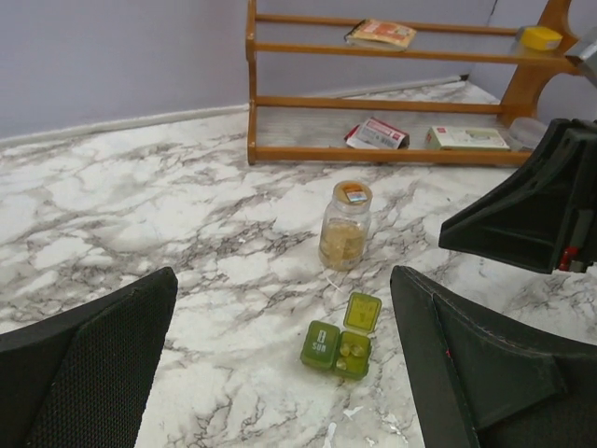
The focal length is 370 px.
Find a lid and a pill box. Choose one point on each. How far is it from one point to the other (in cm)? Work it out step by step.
Lid: at (364, 310), depth ≈ 32.8 cm
Pill box: at (332, 350), depth ≈ 32.0 cm
Difference in the image plane ≈ 4.4 cm
Depth difference = 32.8 - 32.0 = 0.8 cm
Total distance = √(difference in the image plane² + depth difference²) = √(4.4² + 0.8²) = 4.5 cm
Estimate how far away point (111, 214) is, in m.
0.45
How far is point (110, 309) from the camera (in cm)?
9.8
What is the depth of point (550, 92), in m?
0.72
